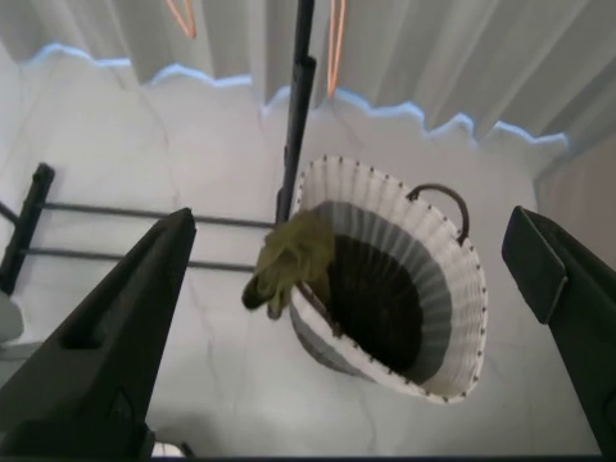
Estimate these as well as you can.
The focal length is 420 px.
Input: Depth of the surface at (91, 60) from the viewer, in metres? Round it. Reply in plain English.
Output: 1.4 m, roughly.
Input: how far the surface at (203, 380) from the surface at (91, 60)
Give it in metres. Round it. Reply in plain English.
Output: Best guess: 1.2 m.
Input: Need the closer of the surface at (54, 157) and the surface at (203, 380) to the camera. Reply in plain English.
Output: The surface at (203, 380), I think.
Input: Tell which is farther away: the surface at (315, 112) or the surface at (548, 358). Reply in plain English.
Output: Probably the surface at (315, 112).
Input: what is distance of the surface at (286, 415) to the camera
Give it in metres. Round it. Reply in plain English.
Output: Close to 1.1 m.
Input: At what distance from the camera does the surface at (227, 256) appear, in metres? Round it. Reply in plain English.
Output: 1.2 m or so.
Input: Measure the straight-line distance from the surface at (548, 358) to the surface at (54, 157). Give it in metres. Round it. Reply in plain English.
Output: 1.6 m or so.
